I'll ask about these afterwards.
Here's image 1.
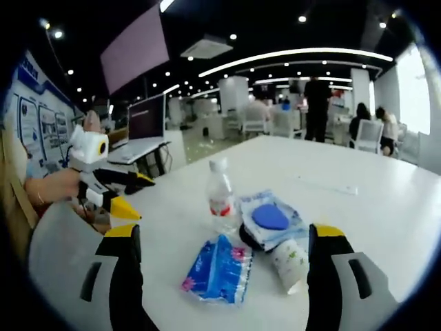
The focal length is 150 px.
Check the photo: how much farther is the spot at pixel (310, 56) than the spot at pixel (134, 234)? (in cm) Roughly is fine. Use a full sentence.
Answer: The distance from the camera to the spot at pixel (310, 56) exceeds that to the spot at pixel (134, 234) by 310 cm.
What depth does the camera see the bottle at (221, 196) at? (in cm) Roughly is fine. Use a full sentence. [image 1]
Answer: Looking through the camera, the bottle at (221, 196) is about 26 cm away.
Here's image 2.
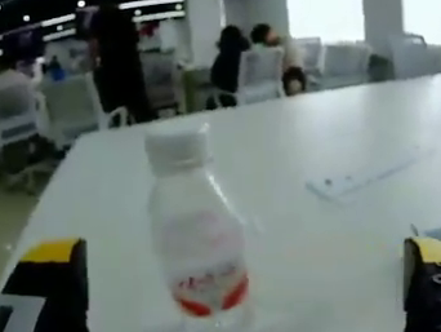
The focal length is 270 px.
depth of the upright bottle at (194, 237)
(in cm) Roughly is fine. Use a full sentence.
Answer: Looking through the camera, the upright bottle at (194, 237) is about 13 cm away.
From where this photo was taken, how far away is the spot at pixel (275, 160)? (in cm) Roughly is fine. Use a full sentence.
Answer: In camera coordinates, the spot at pixel (275, 160) has a depth of 48 cm.
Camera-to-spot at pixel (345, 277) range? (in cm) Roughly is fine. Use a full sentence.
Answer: Relative to the camera, the spot at pixel (345, 277) sits at a depth of 22 cm.
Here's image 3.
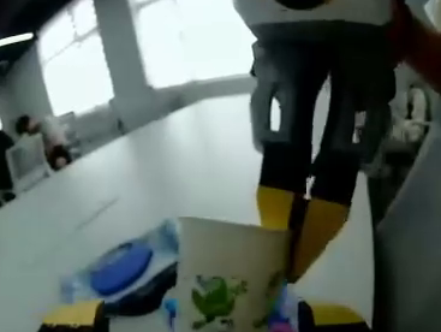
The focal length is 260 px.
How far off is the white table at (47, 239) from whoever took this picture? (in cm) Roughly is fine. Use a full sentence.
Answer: Looking through the camera, the white table at (47, 239) is about 46 cm away.
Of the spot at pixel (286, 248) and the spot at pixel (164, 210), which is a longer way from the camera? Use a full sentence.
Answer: Between the spot at pixel (286, 248) and the spot at pixel (164, 210), the more distant from the lens is the spot at pixel (164, 210).
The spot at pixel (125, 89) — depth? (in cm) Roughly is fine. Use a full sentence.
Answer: The picture puts the spot at pixel (125, 89) at a depth of 296 cm.
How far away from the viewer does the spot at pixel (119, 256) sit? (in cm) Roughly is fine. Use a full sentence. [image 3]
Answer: The spot at pixel (119, 256) lies at roughly 35 cm from the camera.
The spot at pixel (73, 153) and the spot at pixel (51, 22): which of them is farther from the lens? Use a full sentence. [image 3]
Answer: Comparing the spot at pixel (73, 153) with the spot at pixel (51, 22), the object at greater depth is the spot at pixel (51, 22).
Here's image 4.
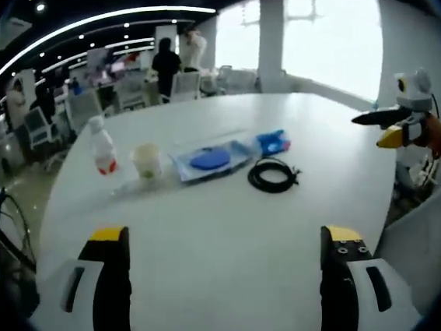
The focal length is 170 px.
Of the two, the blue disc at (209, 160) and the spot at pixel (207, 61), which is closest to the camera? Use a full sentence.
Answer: In the comparison between the blue disc at (209, 160) and the spot at pixel (207, 61), the closer to the camera is the blue disc at (209, 160).
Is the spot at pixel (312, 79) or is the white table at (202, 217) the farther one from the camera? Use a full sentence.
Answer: Measured from the camera, the farther of the spot at pixel (312, 79) and the white table at (202, 217) is the spot at pixel (312, 79).
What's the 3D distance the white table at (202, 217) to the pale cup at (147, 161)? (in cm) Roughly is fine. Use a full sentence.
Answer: distance from the white table at (202, 217) to the pale cup at (147, 161) is roughly 15 cm
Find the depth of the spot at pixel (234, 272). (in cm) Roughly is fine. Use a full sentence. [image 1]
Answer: The spot at pixel (234, 272) lies at roughly 20 cm from the camera.
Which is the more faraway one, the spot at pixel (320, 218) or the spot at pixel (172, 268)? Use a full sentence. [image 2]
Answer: From the camera's viewpoint, the farther of the spot at pixel (320, 218) and the spot at pixel (172, 268) is the spot at pixel (320, 218).
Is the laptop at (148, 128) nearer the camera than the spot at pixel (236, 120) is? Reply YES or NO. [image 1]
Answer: YES
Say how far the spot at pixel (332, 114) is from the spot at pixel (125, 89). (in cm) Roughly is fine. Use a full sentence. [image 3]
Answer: The spot at pixel (125, 89) lies at a distance from the spot at pixel (332, 114) of about 325 cm.
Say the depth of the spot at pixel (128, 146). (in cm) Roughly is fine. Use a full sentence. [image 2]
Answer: As far as I can tell, the spot at pixel (128, 146) is 65 cm from the camera.
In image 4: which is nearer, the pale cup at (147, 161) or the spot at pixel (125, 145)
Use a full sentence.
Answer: Of the spot at pixel (125, 145) and the pale cup at (147, 161), the one nearer the lens is the pale cup at (147, 161).
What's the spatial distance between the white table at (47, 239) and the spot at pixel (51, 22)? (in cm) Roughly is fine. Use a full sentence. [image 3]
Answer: The straight-line distance between the white table at (47, 239) and the spot at pixel (51, 22) is 432 cm.
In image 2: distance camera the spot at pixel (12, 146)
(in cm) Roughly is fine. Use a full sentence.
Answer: The spot at pixel (12, 146) sits 211 cm from the camera.
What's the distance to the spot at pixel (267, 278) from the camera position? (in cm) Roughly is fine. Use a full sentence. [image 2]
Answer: The spot at pixel (267, 278) lies at roughly 24 cm from the camera.
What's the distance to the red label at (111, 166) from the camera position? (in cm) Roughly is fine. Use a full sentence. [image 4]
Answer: From the lens, the red label at (111, 166) is about 27 cm away.
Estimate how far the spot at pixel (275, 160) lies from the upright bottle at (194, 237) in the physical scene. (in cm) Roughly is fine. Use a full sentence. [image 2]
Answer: The Euclidean distance from the upright bottle at (194, 237) to the spot at pixel (275, 160) measures 37 cm.
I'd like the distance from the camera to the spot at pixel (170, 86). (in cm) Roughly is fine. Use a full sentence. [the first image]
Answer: The camera sees the spot at pixel (170, 86) at a depth of 479 cm.
